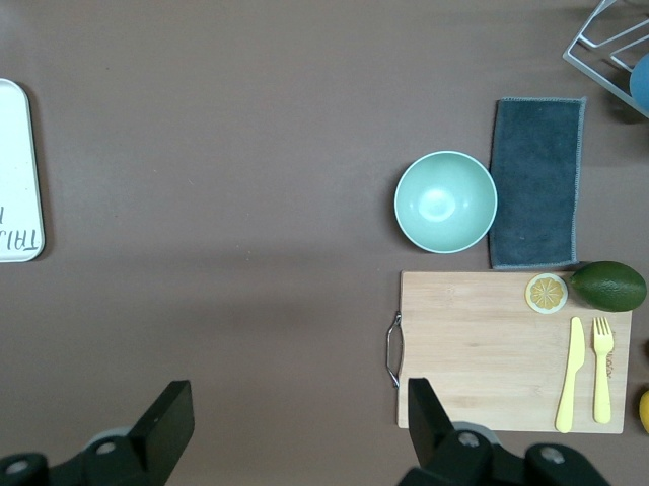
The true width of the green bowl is 13 centimeters.
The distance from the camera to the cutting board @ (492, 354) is 57 centimeters.
